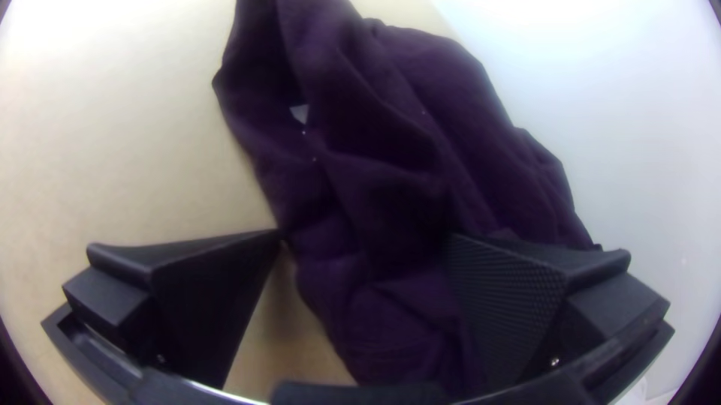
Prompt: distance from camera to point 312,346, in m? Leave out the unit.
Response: 0.096

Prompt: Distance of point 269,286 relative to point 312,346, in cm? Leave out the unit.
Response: 3.6

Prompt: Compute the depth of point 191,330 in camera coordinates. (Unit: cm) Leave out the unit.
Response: 4.4

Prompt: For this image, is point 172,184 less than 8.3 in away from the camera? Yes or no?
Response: Yes.

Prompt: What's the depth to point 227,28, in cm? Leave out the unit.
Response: 12.9

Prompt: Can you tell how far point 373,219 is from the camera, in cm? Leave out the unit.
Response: 9.3

